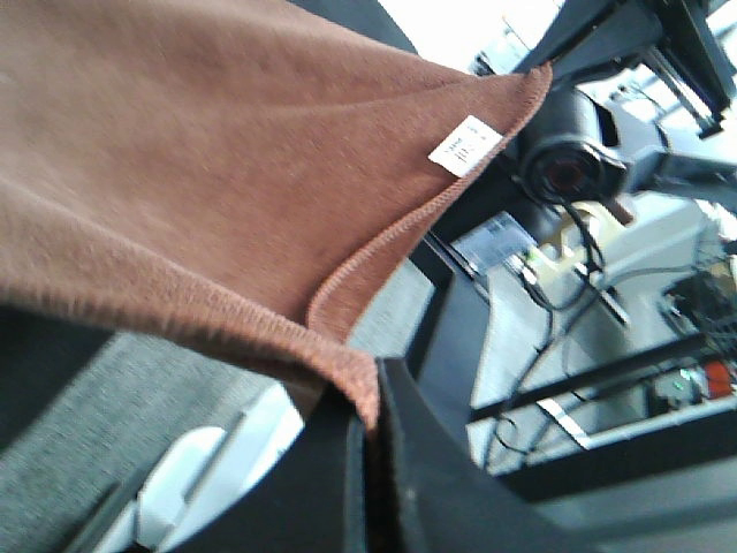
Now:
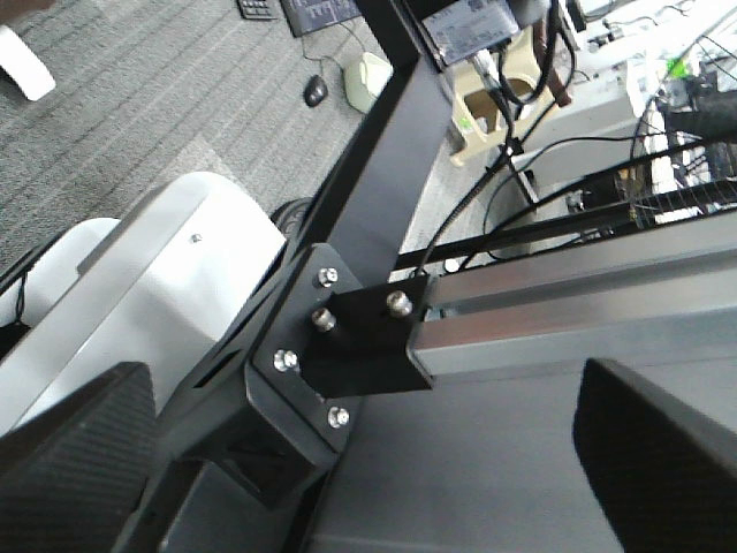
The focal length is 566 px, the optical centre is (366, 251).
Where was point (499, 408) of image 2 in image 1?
out of view
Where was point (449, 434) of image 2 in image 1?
out of view
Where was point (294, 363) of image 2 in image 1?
out of view
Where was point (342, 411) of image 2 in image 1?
out of view
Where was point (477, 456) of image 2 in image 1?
out of view
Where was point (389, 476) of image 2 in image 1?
out of view
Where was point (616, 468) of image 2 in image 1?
on the gripper
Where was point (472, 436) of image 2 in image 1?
out of view
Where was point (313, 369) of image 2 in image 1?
out of view
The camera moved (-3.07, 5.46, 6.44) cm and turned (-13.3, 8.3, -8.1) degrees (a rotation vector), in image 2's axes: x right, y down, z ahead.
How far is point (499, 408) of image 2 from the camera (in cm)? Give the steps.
Same point in image 1: out of view, so can't triangulate
Depth by eye ~ 30.5 cm
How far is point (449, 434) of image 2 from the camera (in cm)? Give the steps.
Same point in image 1: out of view, so can't triangulate
Depth by eye ~ 31.1 cm
